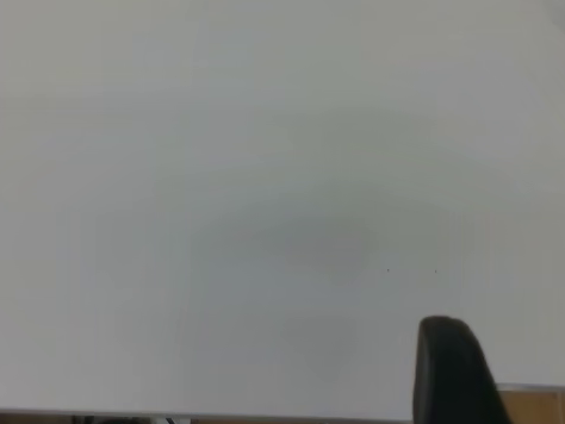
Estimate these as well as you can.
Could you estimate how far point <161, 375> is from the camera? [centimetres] Roughly 46 cm.
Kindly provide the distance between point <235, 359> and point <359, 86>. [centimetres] Estimated: 22 cm.
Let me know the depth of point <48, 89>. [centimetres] 54 cm from the camera.
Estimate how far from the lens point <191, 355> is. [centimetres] It's roughly 46 cm from the lens.
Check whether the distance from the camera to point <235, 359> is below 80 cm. Yes.
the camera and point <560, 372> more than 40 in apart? No.
